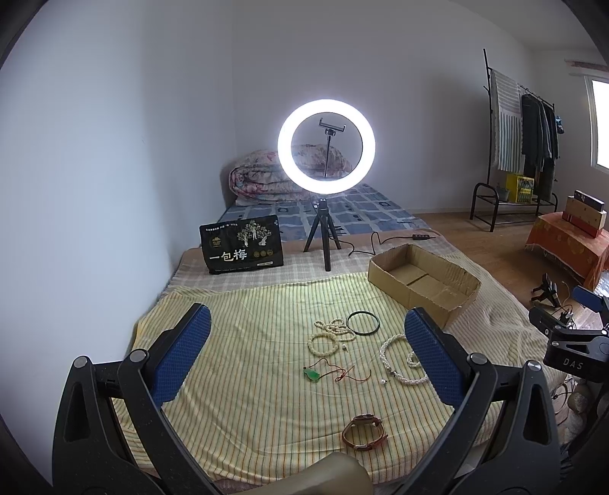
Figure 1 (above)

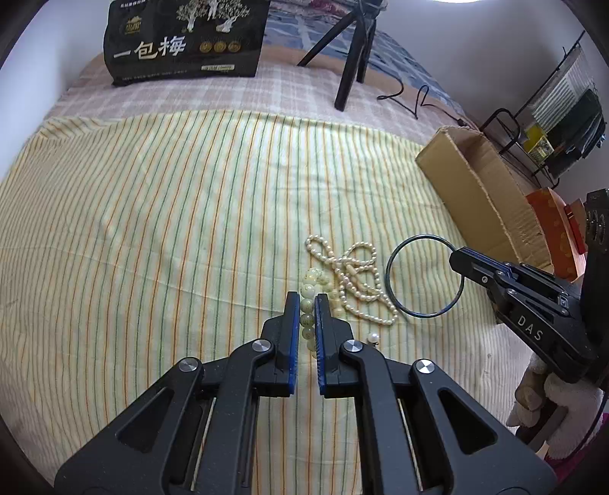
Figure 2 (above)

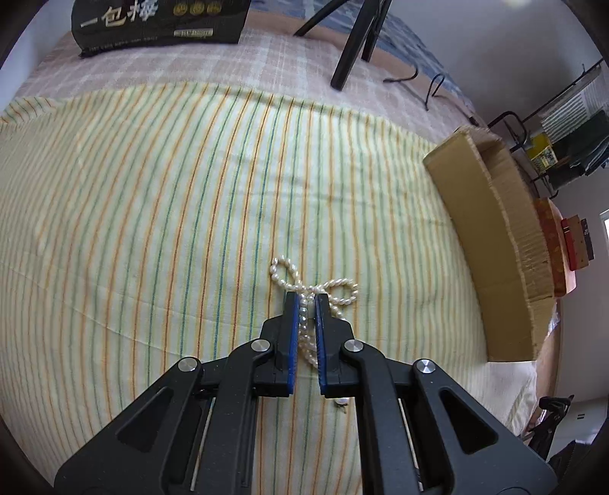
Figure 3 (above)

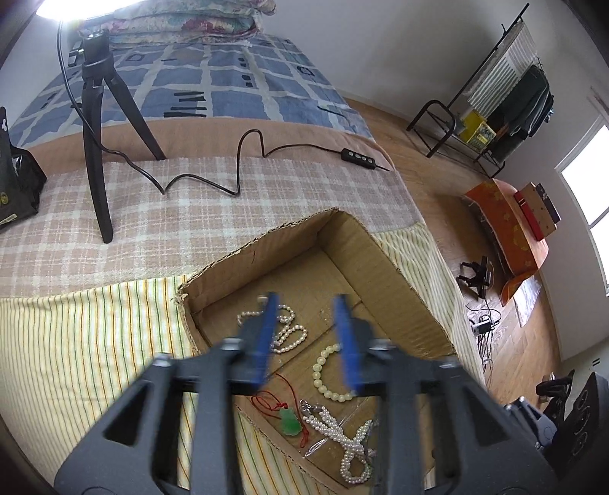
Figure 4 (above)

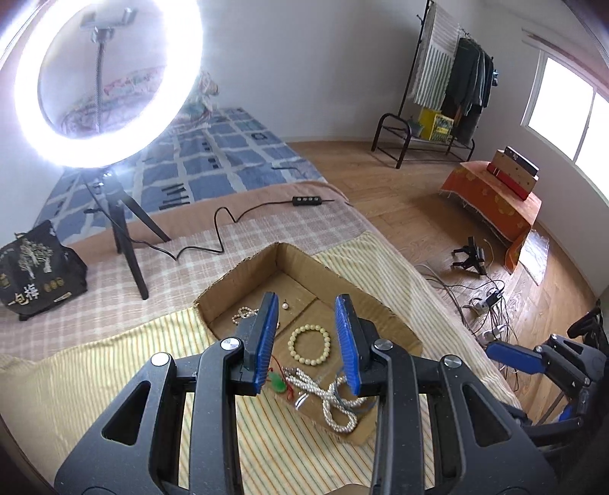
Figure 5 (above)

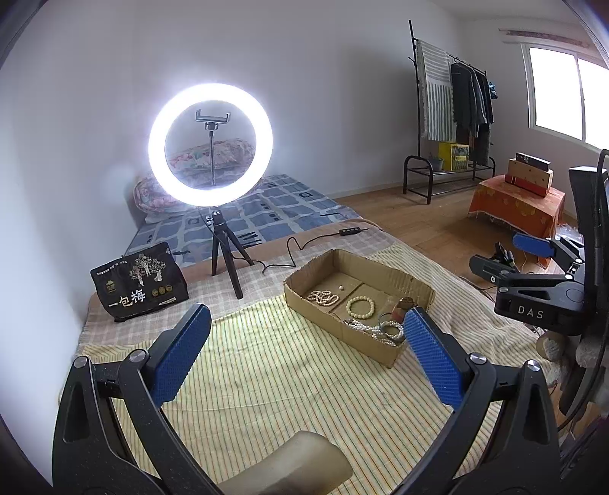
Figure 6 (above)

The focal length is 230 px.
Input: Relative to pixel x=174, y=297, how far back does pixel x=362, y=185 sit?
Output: 161.7 cm
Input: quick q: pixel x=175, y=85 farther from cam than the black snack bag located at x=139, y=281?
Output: yes
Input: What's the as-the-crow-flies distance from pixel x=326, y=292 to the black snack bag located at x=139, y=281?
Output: 44.2 cm
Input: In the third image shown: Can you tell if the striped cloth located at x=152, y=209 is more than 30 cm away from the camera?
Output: no
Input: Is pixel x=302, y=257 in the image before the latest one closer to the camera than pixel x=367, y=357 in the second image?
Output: no
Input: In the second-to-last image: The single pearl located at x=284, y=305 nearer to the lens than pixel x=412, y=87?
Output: yes
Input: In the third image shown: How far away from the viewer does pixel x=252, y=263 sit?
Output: 13.0 cm
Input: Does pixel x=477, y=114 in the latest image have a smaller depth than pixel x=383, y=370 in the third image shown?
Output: no
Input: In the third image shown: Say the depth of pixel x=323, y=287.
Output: 13.9 cm
